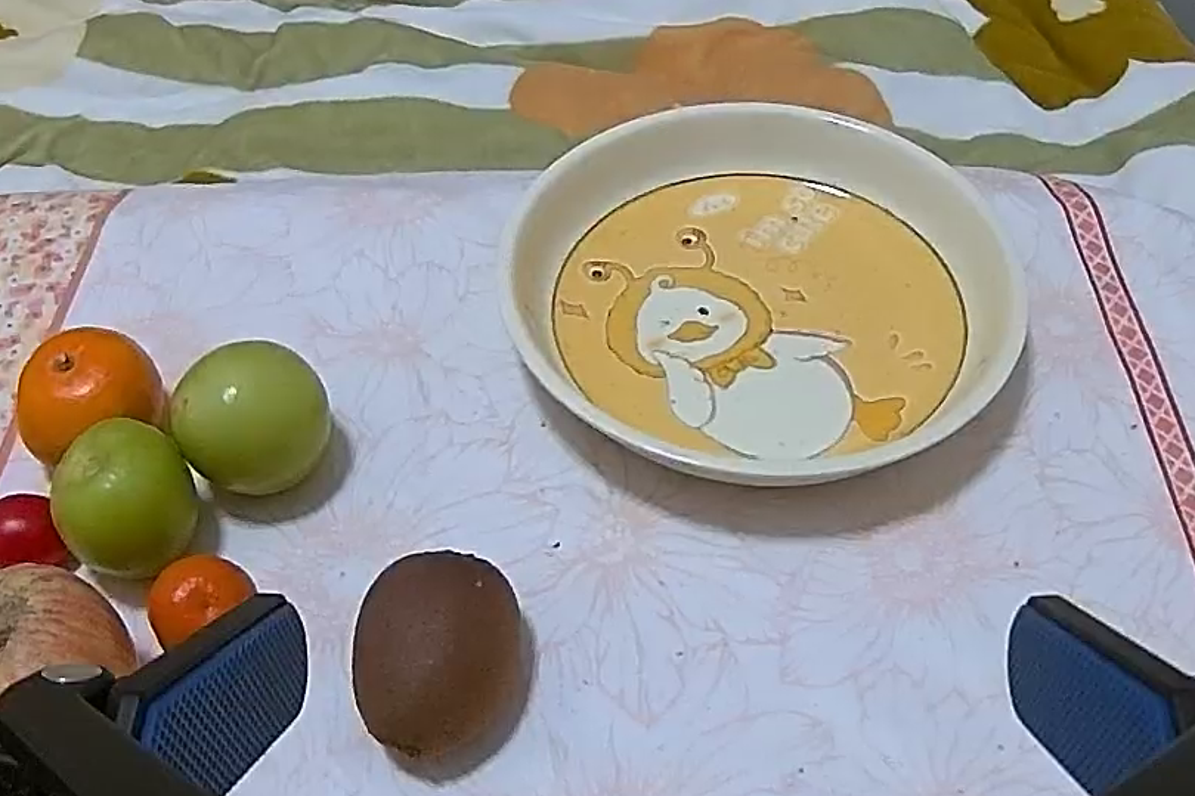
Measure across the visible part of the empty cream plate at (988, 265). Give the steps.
Physical size ≈ 19.7 cm
Edges: (505, 295), (1024, 295)
Size in the image = 1024 - 505 = 519 px
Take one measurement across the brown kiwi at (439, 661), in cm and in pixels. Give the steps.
Physical size ≈ 5.4 cm
Edges: (350, 668), (530, 654)
Size in the image = √((530 - 350)² + (668 - 654)²) = 181 px
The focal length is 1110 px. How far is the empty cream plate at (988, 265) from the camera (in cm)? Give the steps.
Distance from the camera = focal length × physical size / size in the image = 1110 × 19.7 / 519 = 42.1 cm
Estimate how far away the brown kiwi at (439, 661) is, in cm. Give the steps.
Distance from the camera = focal length × physical size / size in the image = 1110 × 5.4 / 181 = 33.1 cm
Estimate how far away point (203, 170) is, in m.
0.813
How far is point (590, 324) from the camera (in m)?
0.432
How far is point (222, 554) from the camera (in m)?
0.366
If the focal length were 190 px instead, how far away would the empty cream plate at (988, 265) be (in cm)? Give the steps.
Distance from the camera = focal length × physical size / size in the image = 190 × 19.7 / 519 = 7.2 cm
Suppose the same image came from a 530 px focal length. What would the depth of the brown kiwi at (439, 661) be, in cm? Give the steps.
Distance from the camera = focal length × physical size / size in the image = 530 × 5.4 / 181 = 15.8 cm
